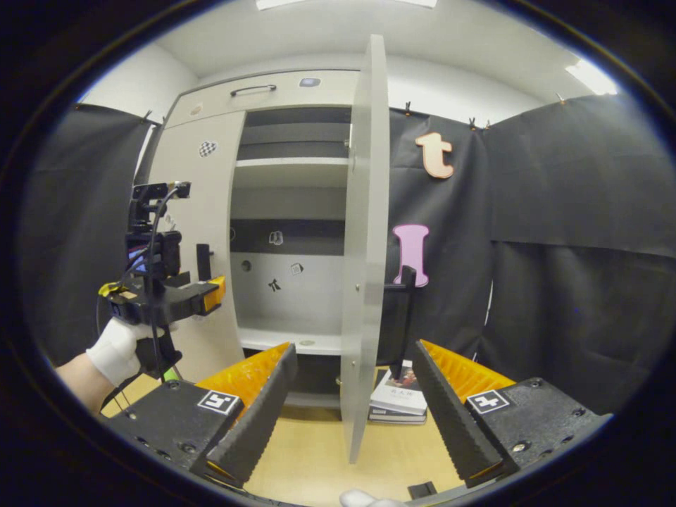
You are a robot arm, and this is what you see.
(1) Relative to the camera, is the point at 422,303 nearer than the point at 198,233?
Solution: no
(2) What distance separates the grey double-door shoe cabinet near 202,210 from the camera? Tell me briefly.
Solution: 40.5 cm from the camera.
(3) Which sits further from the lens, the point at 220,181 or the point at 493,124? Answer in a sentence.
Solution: The point at 493,124 lies farther out.
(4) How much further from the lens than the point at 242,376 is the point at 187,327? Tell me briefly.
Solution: 34.8 cm farther.
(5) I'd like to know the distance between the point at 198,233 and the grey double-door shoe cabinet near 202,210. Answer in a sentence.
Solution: The distance is about 5.4 cm.
